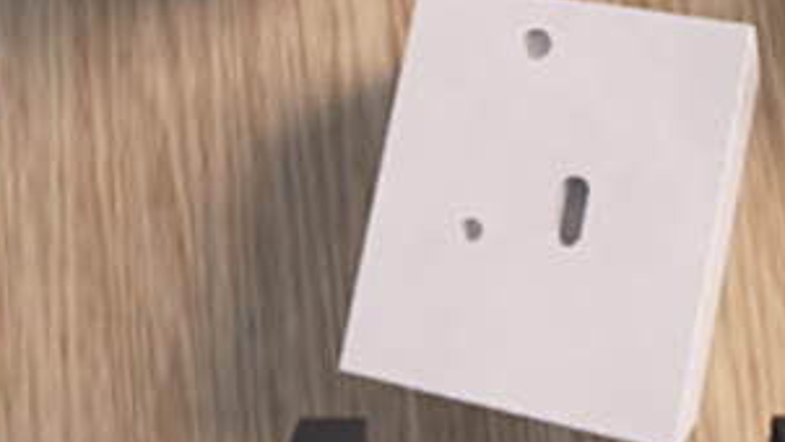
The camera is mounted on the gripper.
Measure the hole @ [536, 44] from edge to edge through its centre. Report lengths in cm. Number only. 0.7
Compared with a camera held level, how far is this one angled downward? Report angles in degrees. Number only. 71
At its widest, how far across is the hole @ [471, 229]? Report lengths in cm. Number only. 0.5
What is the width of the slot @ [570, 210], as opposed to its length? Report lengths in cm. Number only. 0.7
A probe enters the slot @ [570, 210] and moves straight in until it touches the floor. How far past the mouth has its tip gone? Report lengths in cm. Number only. 0.8
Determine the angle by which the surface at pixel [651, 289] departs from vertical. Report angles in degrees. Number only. 90
